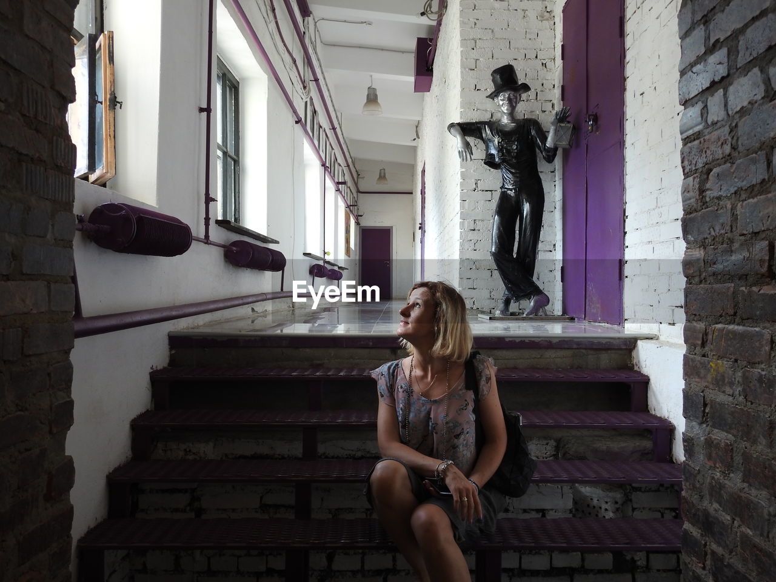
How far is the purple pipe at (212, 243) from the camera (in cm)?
311.5
